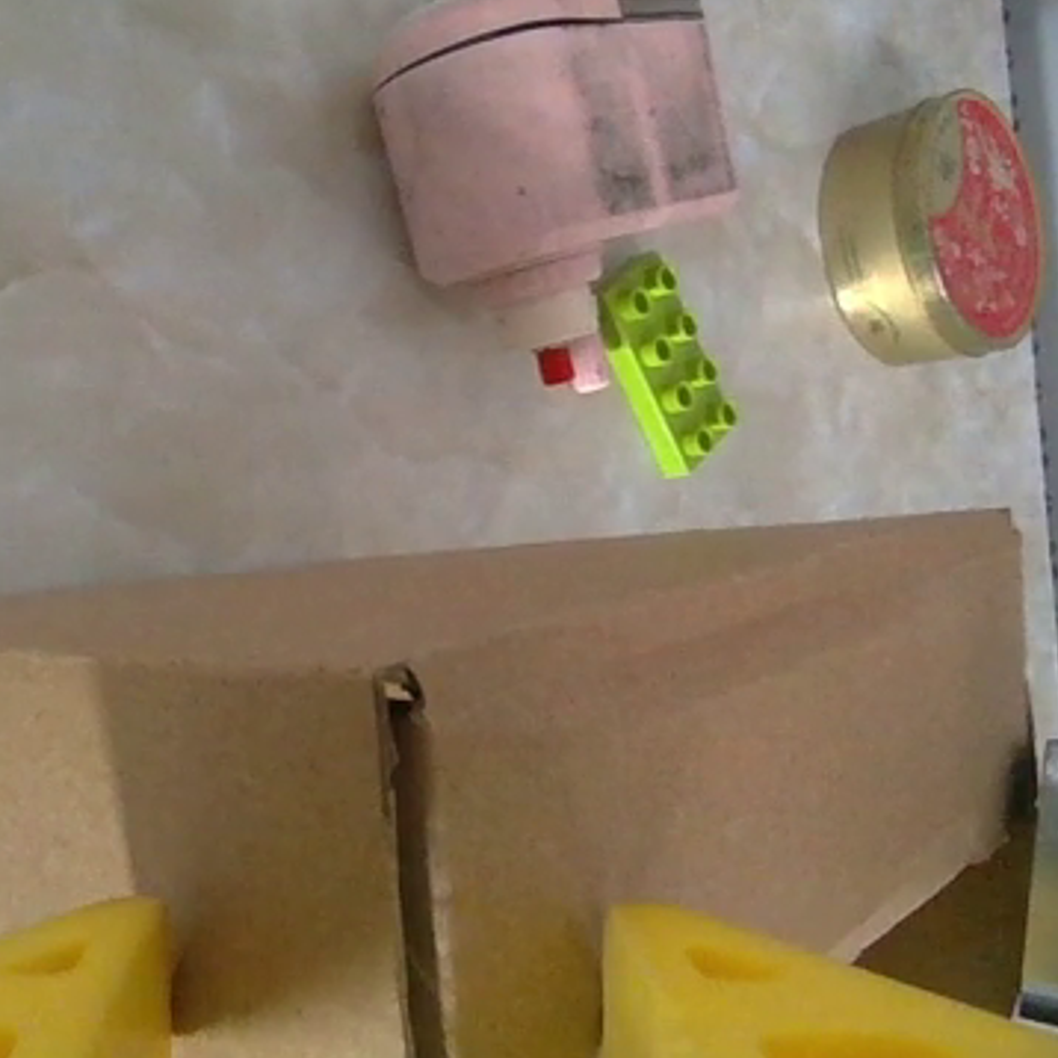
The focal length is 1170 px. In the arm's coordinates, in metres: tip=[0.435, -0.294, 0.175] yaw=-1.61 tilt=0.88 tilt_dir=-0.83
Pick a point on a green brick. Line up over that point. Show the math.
Green brick: at (669, 364)
Spot straight below the gripper: (386, 960)
Error right in the picture ≈ 0.230 m
Error up in the picture ≈ 0.117 m
Picture right, in the arm's axes = (cos(yaw), sin(yaw)) = (cos(-1.61), sin(-1.61)) = (-0.039, -0.999)
Picture up, in the arm's axes = (-sin(yaw), cos(yaw)) = (0.999, -0.039)
Move = error right × picture right + error up × picture up = 0.230 × (-0.039, -0.999) + 0.117 × (0.999, -0.039) = (0.108, -0.234) m
Target = tip + move = (0.435, -0.294) + (0.108, -0.234) = (0.543, -0.528) m
Distance to move = √(0.108² + (-0.234)²) = 0.258 m
Lined up before the move (within 0.02 m)? 0.258 ≥ 0.02, so no
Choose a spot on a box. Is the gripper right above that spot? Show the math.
Box: at (633, 704)
Spot straight below the gripper: (386, 960)
Error right in the picture ≈ 0.018 m
Error up in the picture ≈ 0.020 m
Picture right, in the arm's axes = (cos(yaw), sin(yaw)) = (cos(-1.61), sin(-1.61)) = (-0.039, -0.999)
Picture up, in the arm's axes = (-sin(yaw), cos(yaw)) = (0.999, -0.039)
Move = error right × picture right + error up × picture up = 0.018 × (-0.039, -0.999) + 0.020 × (0.999, -0.039) = (0.019, -0.019) m
Target = tip + move = (0.435, -0.294) + (0.019, -0.019) = (0.454, -0.313) m
Distance to move = √(0.019² + (-0.019)²) = 0.027 m
Lined up (within 0.02 m)? 0.027 ≥ 0.02, so no
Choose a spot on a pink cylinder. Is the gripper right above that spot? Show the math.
Pink cylinder: at (560, 128)
Spot straight below the gripper: (386, 960)
Error right in the picture ≈ 0.131 m
Error up in the picture ≈ 0.146 m
Picture right, in the arm's axes = (cos(yaw), sin(yaw)) = (cos(-1.61), sin(-1.61)) = (-0.039, -0.999)
Picture up, in the arm's axes = (-sin(yaw), cos(yaw)) = (0.999, -0.039)
Move = error right × picture right + error up × picture up = 0.131 × (-0.039, -0.999) + 0.146 × (0.999, -0.039) = (0.141, -0.137) m
Target = tip + move = (0.435, -0.294) + (0.141, -0.137) = (0.576, -0.431) m
Distance to move = √(0.141² + (-0.137)²) = 0.197 m
Lined up (within 0.02 m)? 0.197 ≥ 0.02, so no
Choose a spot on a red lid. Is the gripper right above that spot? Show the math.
Red lid: at (938, 229)
Spot straight below the gripper: (386, 960)
Error right in the picture ≈ 0.343 m
Error up in the picture ≈ 0.181 m
Picture right, in the arm's axes = (cos(yaw), sin(yaw)) = (cos(-1.61), sin(-1.61)) = (-0.039, -0.999)
Picture up, in the arm's axes = (-sin(yaw), cos(yaw)) = (0.999, -0.039)
Move = error right × picture right + error up × picture up = 0.343 × (-0.039, -0.999) + 0.181 × (0.999, -0.039) = (0.167, -0.350) m
Target = tip + move = (0.435, -0.294) + (0.167, -0.350) = (0.602, -0.644) m
Distance to move = √(0.167² + (-0.350)²) = 0.388 m
Lined up (within 0.02 m)? 0.388 ≥ 0.02, so no
